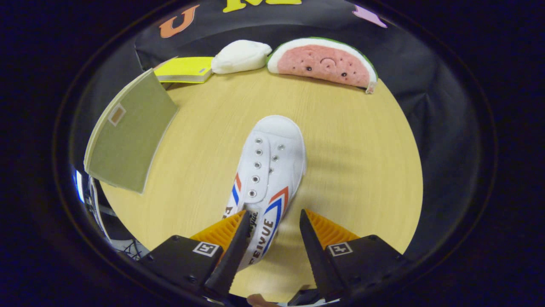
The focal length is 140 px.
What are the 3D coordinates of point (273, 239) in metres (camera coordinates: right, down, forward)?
(-0.004, 0.137, 0.164)

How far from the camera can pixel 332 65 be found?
23.0cm

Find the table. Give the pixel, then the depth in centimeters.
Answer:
(349, 170), 20.2 centimeters

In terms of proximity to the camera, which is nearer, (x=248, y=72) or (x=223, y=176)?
(x=223, y=176)

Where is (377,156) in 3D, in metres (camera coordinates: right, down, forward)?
(0.193, -0.001, 0.209)

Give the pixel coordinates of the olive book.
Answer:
(130, 132)

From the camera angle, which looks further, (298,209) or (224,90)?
(224,90)

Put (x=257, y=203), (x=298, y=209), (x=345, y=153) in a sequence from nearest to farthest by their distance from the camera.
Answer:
(x=257, y=203) → (x=298, y=209) → (x=345, y=153)

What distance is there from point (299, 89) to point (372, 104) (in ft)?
0.663

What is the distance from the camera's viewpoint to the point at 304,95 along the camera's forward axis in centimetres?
28.2

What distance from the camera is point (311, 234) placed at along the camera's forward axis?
9.6 centimetres

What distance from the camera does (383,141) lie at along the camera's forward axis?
222 mm

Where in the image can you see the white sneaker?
[272,166]

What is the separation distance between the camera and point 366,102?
0.272 metres

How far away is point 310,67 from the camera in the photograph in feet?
0.832

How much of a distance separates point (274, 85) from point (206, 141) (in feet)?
0.746

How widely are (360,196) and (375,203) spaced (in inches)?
1.44

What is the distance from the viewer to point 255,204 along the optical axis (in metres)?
0.148

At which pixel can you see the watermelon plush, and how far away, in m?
[325, 62], 0.226 m

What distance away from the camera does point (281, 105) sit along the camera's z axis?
27.1 cm

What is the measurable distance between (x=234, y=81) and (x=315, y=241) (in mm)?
435
